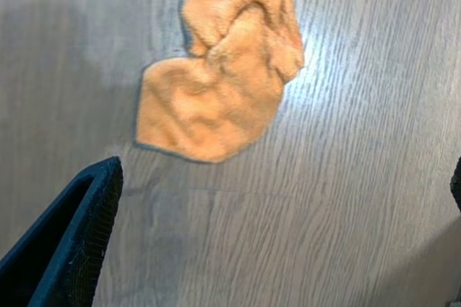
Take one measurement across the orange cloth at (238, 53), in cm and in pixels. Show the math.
Actual size ≈ 12.6 cm
Edges: (183, 24), (289, 81)
Size in pixels = sqrt((289 - 183)^2 + (81 - 24)^2) = 120 px
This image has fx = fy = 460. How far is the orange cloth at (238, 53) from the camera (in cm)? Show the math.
Distance = focal length * actual size / size in pixels = 460 * 12.6 / 120 = 48.3 cm
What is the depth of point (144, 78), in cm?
48.9
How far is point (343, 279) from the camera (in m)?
0.589
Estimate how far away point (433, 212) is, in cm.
58.8
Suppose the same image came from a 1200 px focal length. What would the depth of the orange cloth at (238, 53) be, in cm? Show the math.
Distance = focal length * actual size / size in pixels = 1200 * 12.6 / 120 = 126.0 cm
